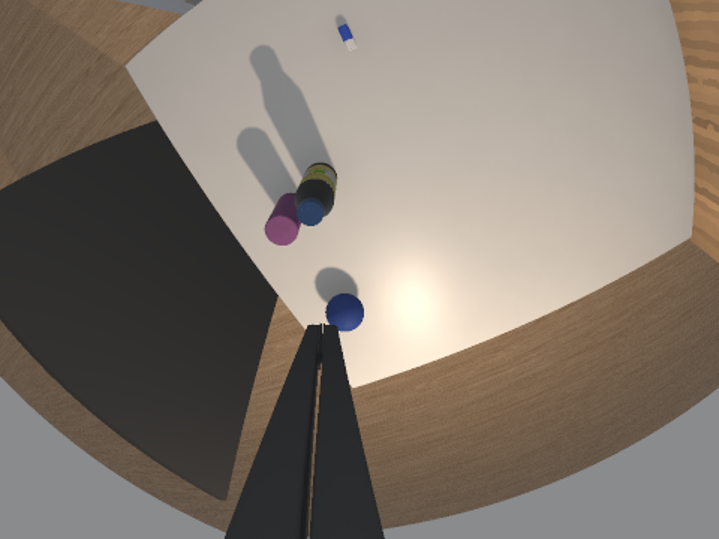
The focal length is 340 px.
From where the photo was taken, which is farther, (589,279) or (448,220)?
(589,279)

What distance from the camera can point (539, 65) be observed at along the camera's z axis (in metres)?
0.397

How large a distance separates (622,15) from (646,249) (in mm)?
476

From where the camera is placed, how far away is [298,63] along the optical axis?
0.404 m

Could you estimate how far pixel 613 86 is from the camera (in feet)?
1.312

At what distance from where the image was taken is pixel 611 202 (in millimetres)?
512

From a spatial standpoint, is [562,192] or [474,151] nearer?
[474,151]

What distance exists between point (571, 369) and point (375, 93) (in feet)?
7.528

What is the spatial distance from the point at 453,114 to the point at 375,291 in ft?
1.059

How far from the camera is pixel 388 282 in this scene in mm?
596

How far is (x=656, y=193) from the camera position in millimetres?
497

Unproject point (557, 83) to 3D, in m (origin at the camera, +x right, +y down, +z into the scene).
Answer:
(0.303, -0.283, 0.409)

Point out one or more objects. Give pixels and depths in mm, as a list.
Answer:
- bottle (316,193): 390 mm
- plug (346,36): 376 mm
- cylinder (283,222): 435 mm
- ball (345,312): 554 mm

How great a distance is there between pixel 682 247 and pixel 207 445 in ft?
8.394

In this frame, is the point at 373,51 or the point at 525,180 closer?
the point at 373,51

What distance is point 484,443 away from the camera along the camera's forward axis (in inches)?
95.78

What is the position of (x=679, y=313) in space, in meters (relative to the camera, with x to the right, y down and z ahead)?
(2.396, 0.329, 1.773)

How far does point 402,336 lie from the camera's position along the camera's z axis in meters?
0.664
